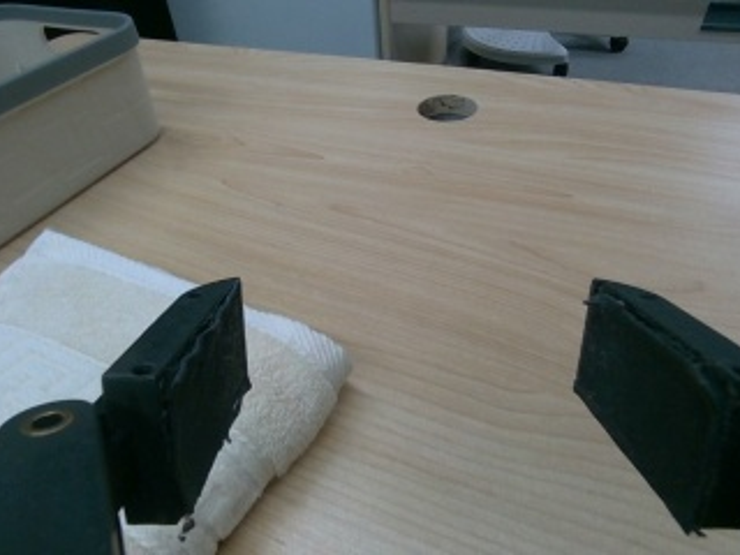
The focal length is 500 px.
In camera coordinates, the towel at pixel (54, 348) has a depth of 8.0in.
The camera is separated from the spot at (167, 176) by 14.5in.
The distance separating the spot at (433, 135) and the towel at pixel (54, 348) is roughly 11.3in.
